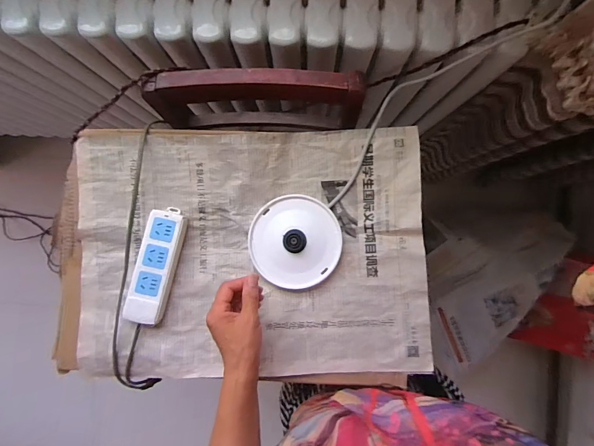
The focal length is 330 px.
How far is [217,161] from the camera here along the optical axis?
1.756 feet

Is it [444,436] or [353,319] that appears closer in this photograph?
[444,436]

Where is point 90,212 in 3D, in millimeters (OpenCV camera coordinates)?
(-328, -16, 533)

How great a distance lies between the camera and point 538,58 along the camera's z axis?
505 mm

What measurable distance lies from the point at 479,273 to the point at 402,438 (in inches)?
34.71

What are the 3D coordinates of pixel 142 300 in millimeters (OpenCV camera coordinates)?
(-236, 118, 509)

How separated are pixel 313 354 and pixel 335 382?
0.057 meters

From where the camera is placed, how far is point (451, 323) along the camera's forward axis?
106.1cm

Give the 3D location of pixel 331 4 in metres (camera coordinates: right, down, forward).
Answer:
(0.053, -0.333, 0.510)

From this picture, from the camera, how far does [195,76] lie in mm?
480

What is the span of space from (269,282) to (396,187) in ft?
0.828

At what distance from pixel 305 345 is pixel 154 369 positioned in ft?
0.802

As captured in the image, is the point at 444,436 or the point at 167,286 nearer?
the point at 444,436

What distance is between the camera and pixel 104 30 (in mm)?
528

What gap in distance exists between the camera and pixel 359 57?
55.2 centimetres

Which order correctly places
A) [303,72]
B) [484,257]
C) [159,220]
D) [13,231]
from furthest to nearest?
[13,231] → [484,257] → [159,220] → [303,72]

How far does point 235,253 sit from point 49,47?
1.590 ft

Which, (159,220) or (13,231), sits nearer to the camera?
(159,220)

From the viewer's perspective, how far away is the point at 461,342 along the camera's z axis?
3.368ft

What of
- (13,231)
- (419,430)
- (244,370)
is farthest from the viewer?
(13,231)

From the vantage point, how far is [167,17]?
523 millimetres

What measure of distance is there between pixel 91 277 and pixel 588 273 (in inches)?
24.98

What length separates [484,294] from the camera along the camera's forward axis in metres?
1.022
